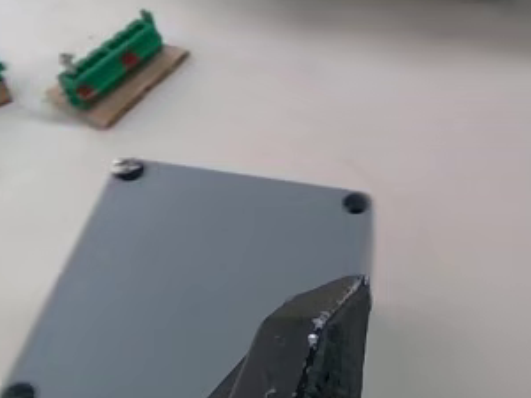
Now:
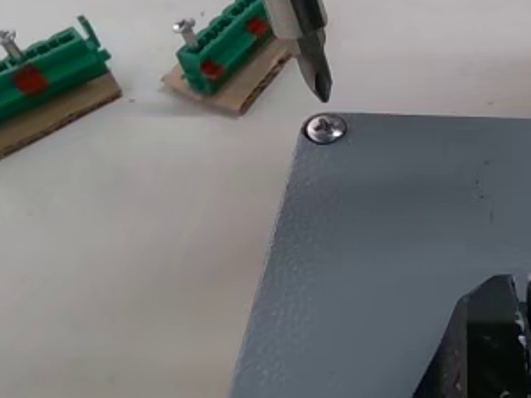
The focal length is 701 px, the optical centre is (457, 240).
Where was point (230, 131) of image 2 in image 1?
[97, 141]
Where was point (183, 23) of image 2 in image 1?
[64, 55]
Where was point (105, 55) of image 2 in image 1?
[0, 67]
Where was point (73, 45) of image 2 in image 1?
out of view
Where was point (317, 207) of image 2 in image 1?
[108, 225]
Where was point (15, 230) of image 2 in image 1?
out of view
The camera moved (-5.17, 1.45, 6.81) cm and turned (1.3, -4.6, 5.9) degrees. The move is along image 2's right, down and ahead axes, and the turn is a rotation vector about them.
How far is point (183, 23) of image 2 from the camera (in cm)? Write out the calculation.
Same point in image 1: (64, 55)
Lens distortion: too large to triangulate
Depth ≈ 20.2 cm
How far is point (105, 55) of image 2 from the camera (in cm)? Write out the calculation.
Same point in image 1: (0, 67)
Lens distortion: too large to triangulate
Depth ≈ 22.0 cm
